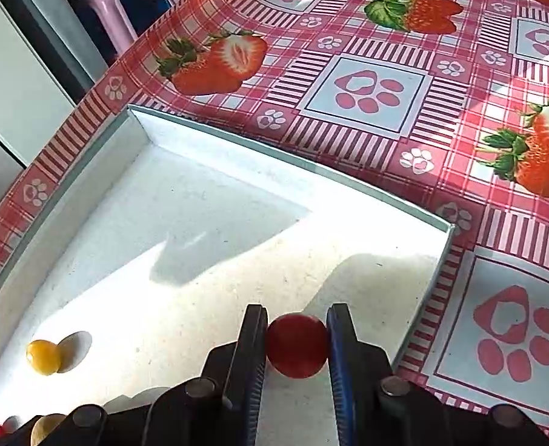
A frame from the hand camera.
Query: Which object has the greater depth, the red tomato located at [296, 346] or the pink strawberry-print cloth located at [515, 94]?
Result: pink strawberry-print cloth
Query: does the camera sit more than 10 centimeters from the spot at pixel [445, 128]
(yes/no)
Result: yes
Query: If I'm looking through this camera, how far away is the spot at pixel [435, 414]? (Unit: centimetres) Leave out the unit.
Result: 6.4
Query: Roughly how much farther back than the spot at pixel [416, 427] is the spot at pixel [515, 84]? (Unit: centimetres) Leave out the unit.
Result: 14.7
Query: Need depth of the spot at pixel [242, 410] from the camera. (Unit: centimetres) Leave out the unit.
Result: 7.3
Query: Which one is closer up, the spot at pixel [447, 199] or the spot at pixel [200, 4]?
Result: spot at pixel [447, 199]
Query: Say how far the red tomato located at [296, 346] is from the pink strawberry-print cloth located at [515, 94]. (Unit: centimetres) Leave out the unit.
Result: 22.1
